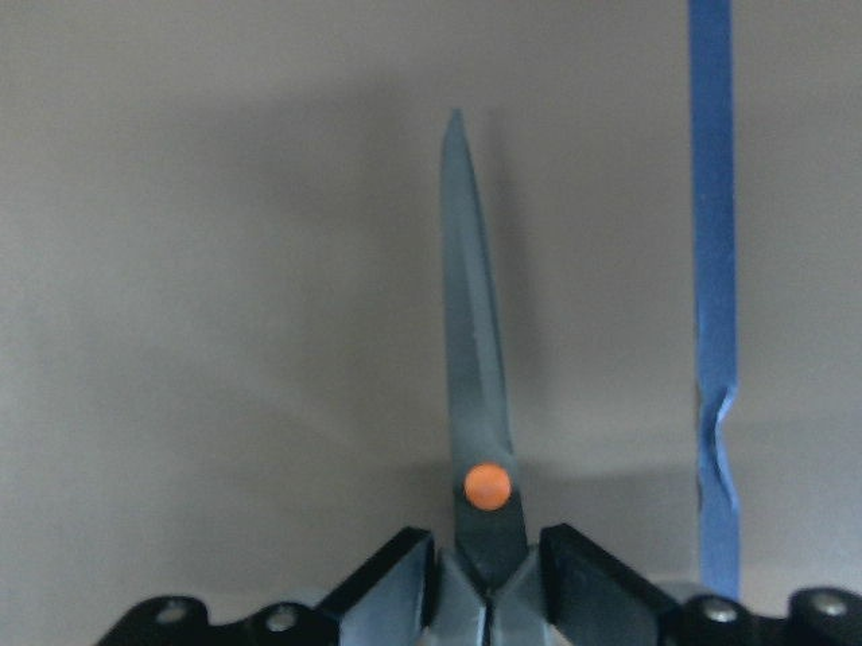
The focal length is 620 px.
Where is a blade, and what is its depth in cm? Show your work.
Pixel: (489, 537)
Opposite edges: (443, 156), (497, 586)
Size in the image = sqrt((497 - 443)**2 + (586 - 156)**2) = 433 px
Real size ~ 9.7 cm
Distance from the camera = focal length * real size / size in the image = 620 * 9.7 / 433 = 13.9 cm
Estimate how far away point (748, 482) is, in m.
0.154
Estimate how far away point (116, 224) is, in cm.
14.5
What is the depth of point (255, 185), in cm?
14.5
